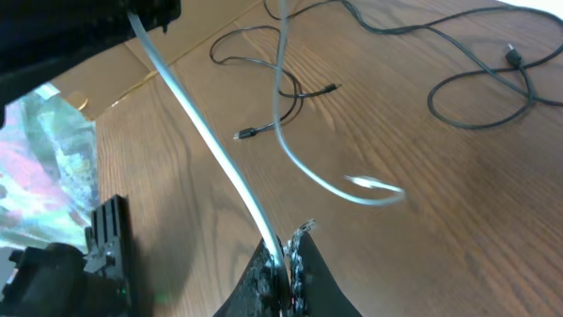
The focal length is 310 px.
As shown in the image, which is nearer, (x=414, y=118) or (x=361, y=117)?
(x=414, y=118)

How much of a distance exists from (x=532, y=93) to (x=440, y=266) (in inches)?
10.04

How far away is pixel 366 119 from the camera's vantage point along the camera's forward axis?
46.7cm

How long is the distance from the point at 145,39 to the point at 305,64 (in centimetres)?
52.4

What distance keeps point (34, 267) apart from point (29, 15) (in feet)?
1.151

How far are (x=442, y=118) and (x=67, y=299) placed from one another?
1.689 feet

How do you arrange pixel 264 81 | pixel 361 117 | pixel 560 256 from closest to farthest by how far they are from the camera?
pixel 560 256, pixel 361 117, pixel 264 81

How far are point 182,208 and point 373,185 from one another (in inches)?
12.27

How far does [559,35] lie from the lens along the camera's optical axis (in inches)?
16.42

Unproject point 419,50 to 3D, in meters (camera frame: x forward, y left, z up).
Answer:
(0.502, -0.230, 0.180)

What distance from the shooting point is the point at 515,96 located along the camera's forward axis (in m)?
0.394

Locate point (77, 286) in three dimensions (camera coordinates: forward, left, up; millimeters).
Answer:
(361, 242, -152)

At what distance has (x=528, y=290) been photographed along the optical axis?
0.287m

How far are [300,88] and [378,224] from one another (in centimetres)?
29.4

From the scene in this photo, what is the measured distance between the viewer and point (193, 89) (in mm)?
701

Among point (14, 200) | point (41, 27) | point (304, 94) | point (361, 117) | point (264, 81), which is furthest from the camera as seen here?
point (14, 200)

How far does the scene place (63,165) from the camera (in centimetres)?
87.0

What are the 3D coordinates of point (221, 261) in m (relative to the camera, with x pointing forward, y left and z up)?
(0.430, 0.084, -0.145)

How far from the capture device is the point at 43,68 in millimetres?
94

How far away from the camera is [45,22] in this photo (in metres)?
0.079

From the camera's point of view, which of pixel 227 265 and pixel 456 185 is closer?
pixel 456 185

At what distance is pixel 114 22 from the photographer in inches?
3.70

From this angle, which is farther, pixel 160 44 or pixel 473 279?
pixel 160 44
